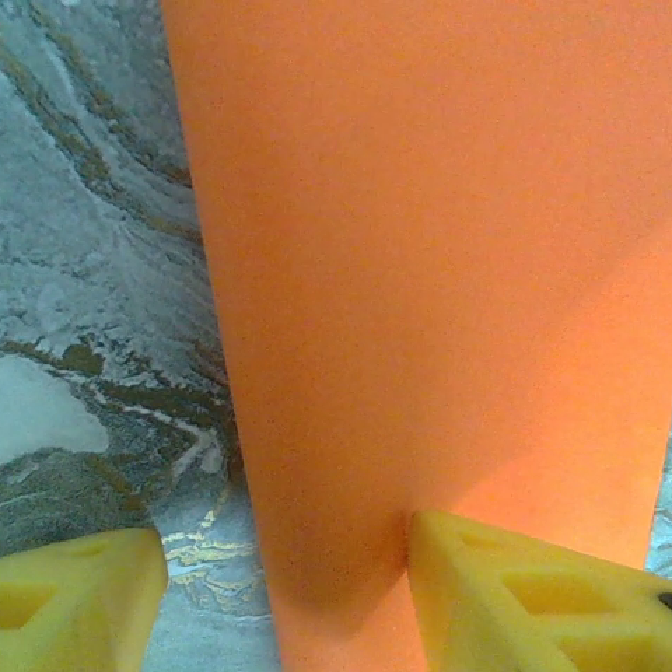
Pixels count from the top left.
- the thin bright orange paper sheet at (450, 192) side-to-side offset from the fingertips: right: 1.0 inches
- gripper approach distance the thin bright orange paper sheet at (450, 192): 0.5 inches
